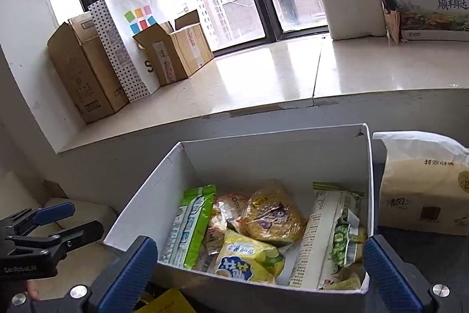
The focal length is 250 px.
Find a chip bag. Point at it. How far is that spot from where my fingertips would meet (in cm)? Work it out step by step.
Where the fingertips would meet: pixel (259, 235), depth ≈ 12.9 cm
Chip bag: pixel (245, 258), depth ≈ 24.5 cm
Forward = object depth - fingertip depth = 24.5 - 12.9 = 11.6 cm
Right of the fingertips ≈ -1.4 cm
Down from the fingertips ≈ 5.8 cm
Total distance = √(forward² + right² + down²) = √(11.6² + (-1.4)² + 5.8²) = 13.0 cm
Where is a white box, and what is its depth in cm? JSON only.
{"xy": [337, 154], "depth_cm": 31.0}
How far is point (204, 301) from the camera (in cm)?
25.4
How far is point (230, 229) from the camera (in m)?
0.31
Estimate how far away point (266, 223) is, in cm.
32.2
